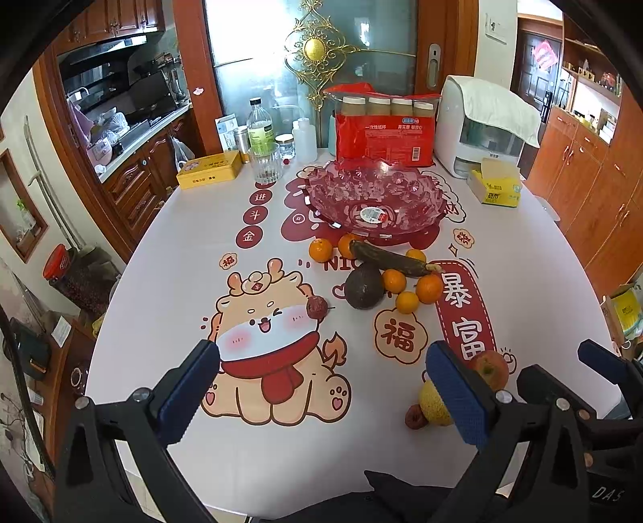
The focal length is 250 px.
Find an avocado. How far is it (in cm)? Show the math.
Location: (365, 285)
Endpoints: (358, 267), (368, 308)
Apparent span = sqrt((368 - 358)^2 + (308 - 267)^2) = 42 px
Real span: about 6.0 cm
Depth = focal length * real span / apparent span = 250 * 6.0 / 42 = 35.7 cm
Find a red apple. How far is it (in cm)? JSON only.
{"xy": [490, 364], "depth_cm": 24.1}
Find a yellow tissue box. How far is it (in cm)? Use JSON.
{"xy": [217, 167], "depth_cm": 58.7}
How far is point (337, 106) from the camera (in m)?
0.492
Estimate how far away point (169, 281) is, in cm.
41.4
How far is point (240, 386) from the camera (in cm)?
29.7
